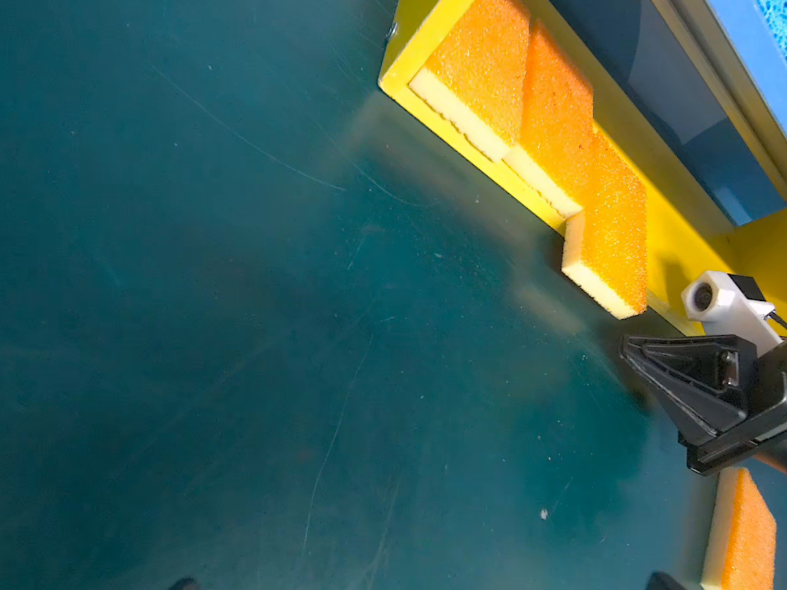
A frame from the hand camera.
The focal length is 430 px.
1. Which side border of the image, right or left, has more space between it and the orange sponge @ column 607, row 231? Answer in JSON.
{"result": "left"}
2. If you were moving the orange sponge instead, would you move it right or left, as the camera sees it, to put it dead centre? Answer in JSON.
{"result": "left"}
